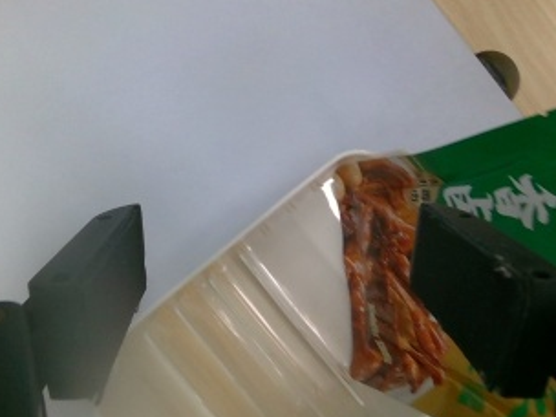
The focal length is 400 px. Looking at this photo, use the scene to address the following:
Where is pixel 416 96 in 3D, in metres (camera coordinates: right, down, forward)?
(0.108, -0.089, 0.322)

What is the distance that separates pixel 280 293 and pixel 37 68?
26.4 centimetres

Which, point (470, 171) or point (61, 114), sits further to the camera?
point (61, 114)

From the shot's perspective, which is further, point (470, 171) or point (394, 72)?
point (394, 72)

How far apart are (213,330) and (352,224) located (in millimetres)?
133

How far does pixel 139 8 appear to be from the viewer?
1.002 feet

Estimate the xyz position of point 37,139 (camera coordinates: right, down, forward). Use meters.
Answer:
(-0.193, -0.055, 0.302)

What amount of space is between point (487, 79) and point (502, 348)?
1.016 feet

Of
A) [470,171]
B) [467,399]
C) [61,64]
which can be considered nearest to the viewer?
[470,171]

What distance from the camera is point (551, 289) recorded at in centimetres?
6.7

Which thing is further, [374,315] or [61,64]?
[61,64]

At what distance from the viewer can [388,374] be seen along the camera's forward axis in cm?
27.0

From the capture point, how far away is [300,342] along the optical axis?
312mm

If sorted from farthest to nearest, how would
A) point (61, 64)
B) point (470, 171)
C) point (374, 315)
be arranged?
1. point (61, 64)
2. point (374, 315)
3. point (470, 171)

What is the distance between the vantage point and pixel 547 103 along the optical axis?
352 mm

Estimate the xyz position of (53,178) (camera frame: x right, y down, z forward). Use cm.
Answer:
(-18.0, -2.4, 30.4)

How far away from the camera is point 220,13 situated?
0.31 meters

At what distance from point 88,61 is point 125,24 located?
0.04m

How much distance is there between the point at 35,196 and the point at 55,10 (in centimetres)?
15.0

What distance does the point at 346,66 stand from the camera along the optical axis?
31.8cm

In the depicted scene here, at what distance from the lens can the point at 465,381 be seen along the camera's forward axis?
0.22m

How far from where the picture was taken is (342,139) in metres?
0.32

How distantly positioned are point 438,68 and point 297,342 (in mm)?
242
